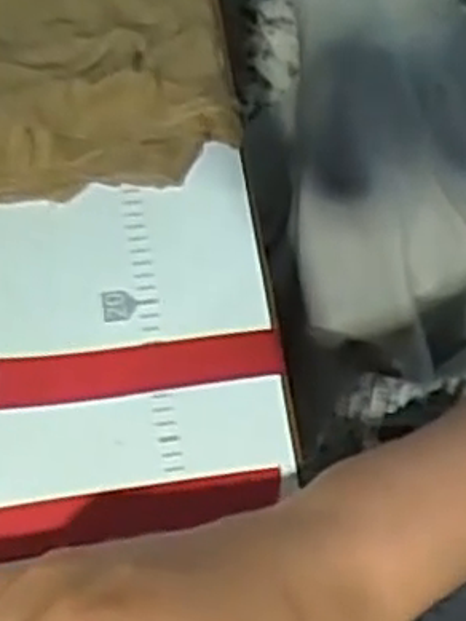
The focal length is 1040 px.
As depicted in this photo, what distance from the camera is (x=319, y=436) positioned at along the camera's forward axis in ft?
3.259

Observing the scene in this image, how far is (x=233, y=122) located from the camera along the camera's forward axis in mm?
373

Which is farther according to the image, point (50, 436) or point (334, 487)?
point (50, 436)

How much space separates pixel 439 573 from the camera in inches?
10.45

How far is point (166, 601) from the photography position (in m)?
0.234

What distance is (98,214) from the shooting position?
0.362 metres

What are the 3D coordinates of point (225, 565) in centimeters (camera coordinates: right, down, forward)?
(-0.2, 6.2, 24.9)

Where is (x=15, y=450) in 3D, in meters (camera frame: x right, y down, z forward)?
(-0.068, 0.044, 0.322)

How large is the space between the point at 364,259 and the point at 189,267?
360 millimetres

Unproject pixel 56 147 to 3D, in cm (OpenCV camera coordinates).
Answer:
(-6.1, -5.6, 36.6)

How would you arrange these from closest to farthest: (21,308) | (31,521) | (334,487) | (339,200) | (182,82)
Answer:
(334,487)
(31,521)
(21,308)
(182,82)
(339,200)

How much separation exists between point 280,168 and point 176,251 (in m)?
0.343

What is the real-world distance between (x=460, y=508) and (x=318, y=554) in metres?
0.043

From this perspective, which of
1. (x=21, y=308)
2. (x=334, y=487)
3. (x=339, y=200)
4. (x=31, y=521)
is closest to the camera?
(x=334, y=487)

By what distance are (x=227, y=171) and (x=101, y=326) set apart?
0.251 feet

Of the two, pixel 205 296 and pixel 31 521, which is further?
pixel 205 296

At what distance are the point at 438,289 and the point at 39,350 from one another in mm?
436

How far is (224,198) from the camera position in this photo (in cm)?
37.0

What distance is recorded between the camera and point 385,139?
0.708 metres

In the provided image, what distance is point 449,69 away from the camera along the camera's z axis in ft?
2.524

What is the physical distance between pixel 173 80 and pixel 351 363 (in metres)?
0.416

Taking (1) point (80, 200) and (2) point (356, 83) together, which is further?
(2) point (356, 83)

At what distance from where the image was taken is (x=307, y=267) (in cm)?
70.8
